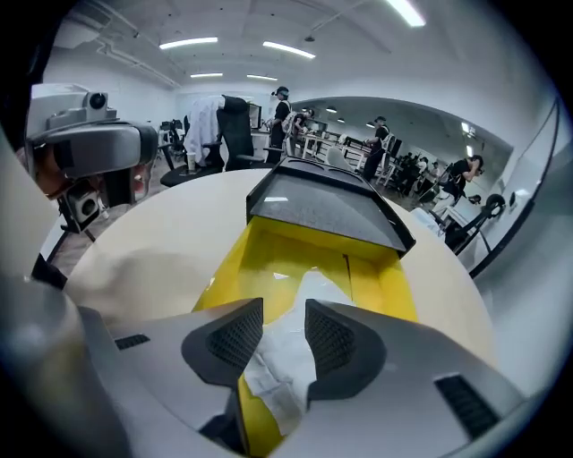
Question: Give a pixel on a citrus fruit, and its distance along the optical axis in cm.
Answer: I'd need a view that shows the citrus fruit, and this one doesn't.

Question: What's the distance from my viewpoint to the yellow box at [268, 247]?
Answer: 18.2 centimetres

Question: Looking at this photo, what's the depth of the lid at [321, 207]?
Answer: 17.9 centimetres

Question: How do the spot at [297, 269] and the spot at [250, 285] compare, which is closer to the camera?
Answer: The spot at [250, 285]

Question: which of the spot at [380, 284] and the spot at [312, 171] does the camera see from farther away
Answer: The spot at [312, 171]

